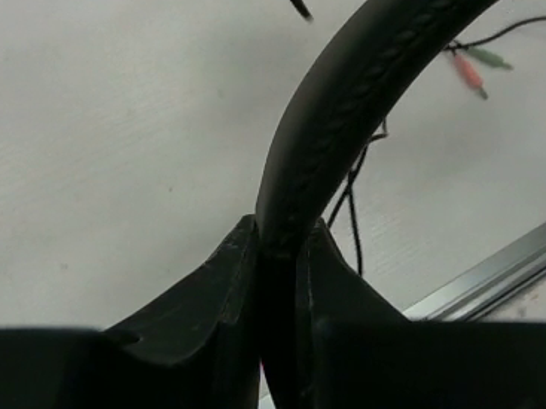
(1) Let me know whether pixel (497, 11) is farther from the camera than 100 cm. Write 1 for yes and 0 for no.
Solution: 0
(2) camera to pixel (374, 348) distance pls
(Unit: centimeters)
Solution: approximately 3 cm
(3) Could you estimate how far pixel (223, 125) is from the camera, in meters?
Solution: approximately 0.42 m
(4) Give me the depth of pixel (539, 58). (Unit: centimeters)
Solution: approximately 48 cm
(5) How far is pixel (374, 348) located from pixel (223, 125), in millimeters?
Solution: approximately 394 mm
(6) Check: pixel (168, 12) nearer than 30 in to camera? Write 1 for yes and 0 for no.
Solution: 1
